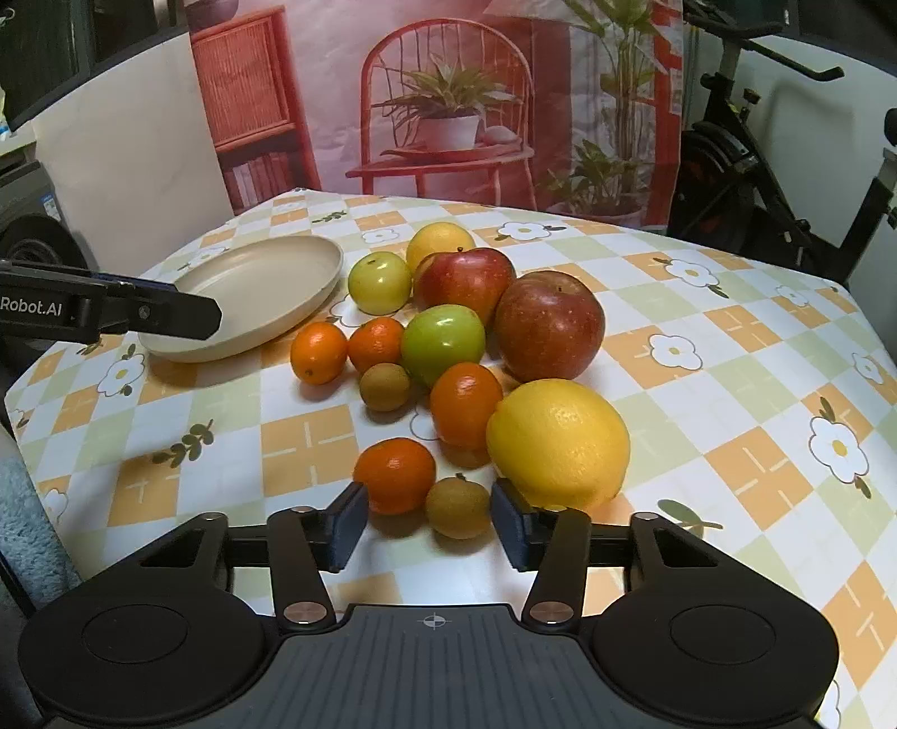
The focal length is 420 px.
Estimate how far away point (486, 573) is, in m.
0.16
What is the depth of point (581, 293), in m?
0.21
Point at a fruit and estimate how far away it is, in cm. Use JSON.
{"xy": [443, 348], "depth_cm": 21.8}
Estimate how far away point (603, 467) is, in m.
0.14
